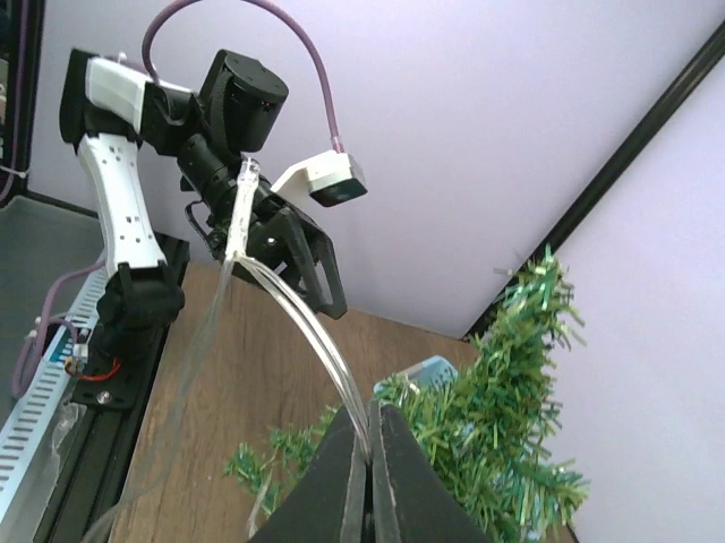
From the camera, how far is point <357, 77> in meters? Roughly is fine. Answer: About 0.74 m
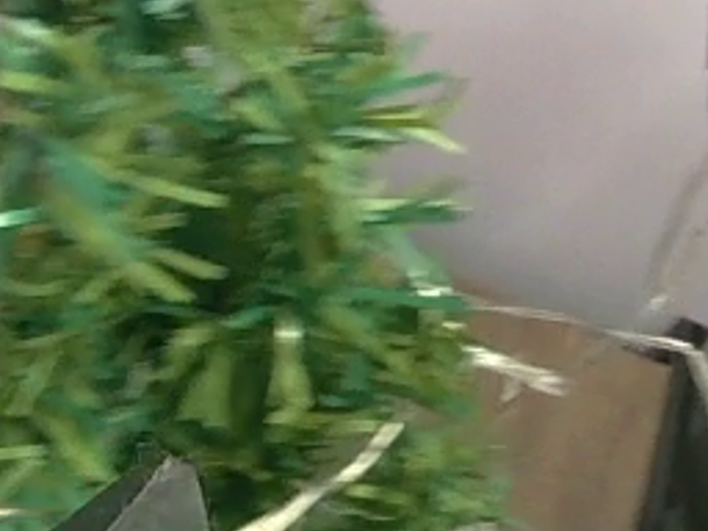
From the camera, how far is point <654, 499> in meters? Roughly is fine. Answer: About 0.66 m
